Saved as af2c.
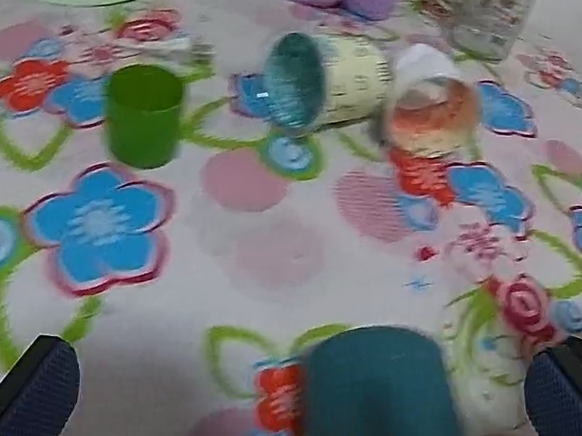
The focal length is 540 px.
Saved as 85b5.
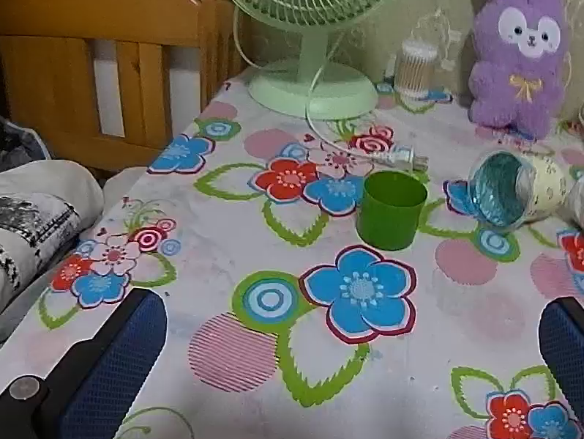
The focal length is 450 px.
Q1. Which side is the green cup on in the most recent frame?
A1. Right

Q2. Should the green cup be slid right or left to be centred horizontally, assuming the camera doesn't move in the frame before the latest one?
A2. Right

